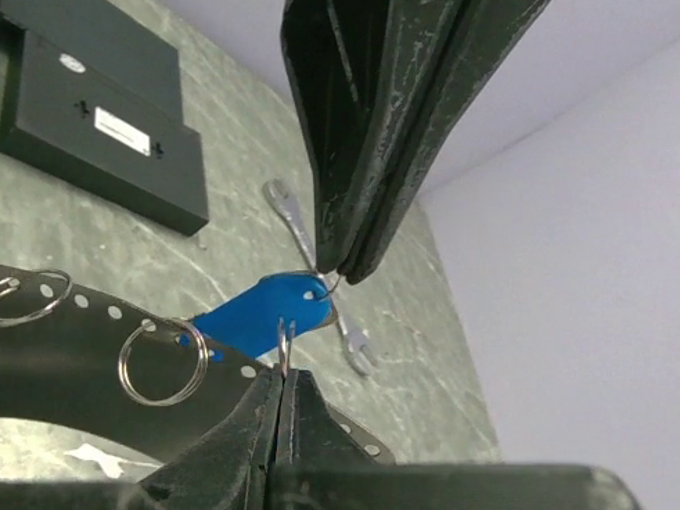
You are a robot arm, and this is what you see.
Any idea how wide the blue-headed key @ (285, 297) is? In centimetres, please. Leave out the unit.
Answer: 1.7
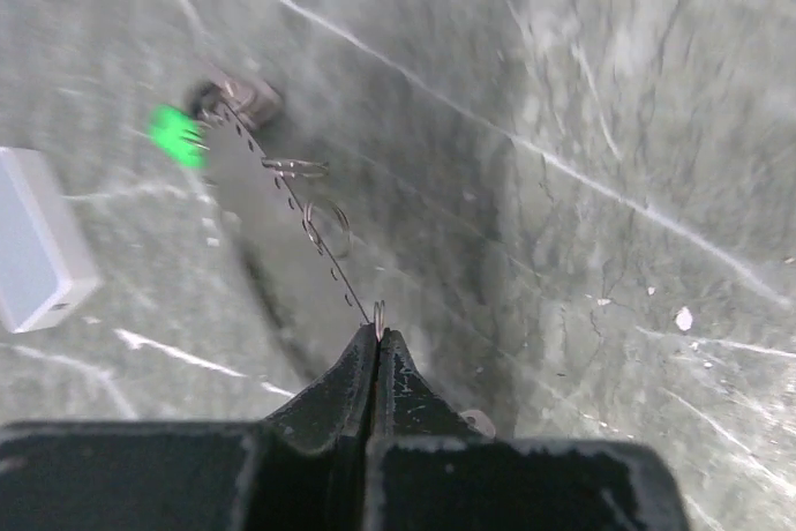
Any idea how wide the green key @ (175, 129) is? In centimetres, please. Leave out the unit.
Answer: 2.3
